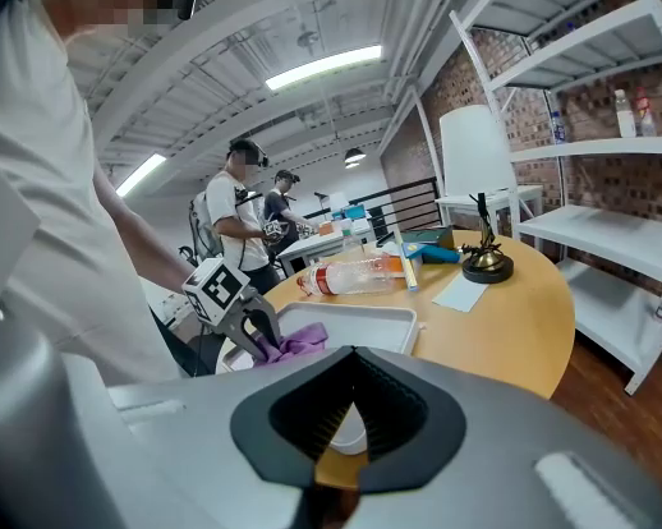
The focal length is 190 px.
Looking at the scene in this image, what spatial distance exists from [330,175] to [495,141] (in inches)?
200.07

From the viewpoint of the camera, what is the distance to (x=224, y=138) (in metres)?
2.63

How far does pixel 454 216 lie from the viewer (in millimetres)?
2692

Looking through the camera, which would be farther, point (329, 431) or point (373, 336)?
point (373, 336)

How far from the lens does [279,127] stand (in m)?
3.11

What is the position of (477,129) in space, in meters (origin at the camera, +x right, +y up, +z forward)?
(0.270, 0.257, 0.253)

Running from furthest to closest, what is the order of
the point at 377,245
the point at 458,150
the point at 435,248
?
the point at 377,245 → the point at 435,248 → the point at 458,150

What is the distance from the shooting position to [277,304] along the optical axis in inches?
27.21

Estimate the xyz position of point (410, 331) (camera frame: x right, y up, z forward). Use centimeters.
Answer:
(13.1, -11.4, 29.8)

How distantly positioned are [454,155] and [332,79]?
307.2cm

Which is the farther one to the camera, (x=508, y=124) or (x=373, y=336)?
(x=508, y=124)

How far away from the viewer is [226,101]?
2.06 meters

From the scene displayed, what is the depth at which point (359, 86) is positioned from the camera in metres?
2.17

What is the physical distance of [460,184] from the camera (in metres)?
0.31

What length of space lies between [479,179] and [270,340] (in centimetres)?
50.6

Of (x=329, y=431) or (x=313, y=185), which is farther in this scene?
(x=313, y=185)

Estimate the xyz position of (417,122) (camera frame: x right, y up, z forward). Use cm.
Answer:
(142.3, 246.8, 262.2)

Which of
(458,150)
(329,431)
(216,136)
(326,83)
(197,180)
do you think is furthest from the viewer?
(197,180)

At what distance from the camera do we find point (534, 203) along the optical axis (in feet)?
3.06

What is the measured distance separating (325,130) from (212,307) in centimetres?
446.7

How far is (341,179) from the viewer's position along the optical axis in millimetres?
4863

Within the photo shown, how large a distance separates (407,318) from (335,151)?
5.25 meters

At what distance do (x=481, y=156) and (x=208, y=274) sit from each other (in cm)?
50.3
